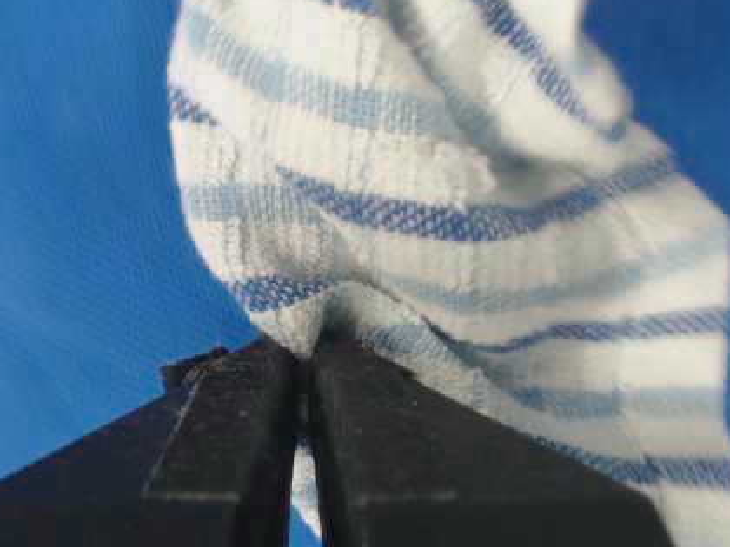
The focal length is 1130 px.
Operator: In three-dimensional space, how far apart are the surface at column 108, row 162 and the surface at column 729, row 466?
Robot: 10.5 centimetres
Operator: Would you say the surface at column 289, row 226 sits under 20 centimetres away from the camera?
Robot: Yep
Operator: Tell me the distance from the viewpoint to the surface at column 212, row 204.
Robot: 15.9 centimetres
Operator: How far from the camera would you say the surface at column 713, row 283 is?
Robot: 16.8 centimetres
